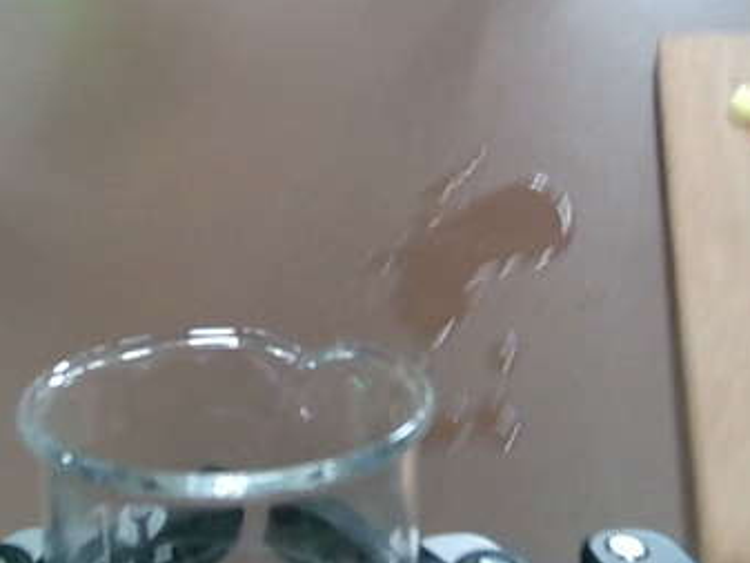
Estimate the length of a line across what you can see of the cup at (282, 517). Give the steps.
True size ≈ 4.8 cm
Opposite edges: (47, 517), (415, 517)
Apparent size = 415 − 47 = 368 px
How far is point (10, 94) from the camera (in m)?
0.60
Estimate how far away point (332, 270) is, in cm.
41.8
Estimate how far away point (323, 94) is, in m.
0.54
